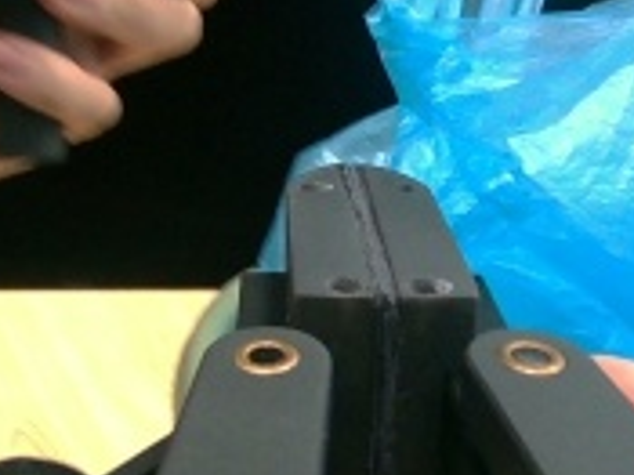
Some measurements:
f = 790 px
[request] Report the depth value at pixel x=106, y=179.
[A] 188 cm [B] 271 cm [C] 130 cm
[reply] [C]
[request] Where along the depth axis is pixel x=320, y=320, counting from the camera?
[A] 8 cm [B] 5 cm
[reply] [A]
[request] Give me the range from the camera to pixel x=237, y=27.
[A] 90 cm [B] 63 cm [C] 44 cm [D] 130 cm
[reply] [D]
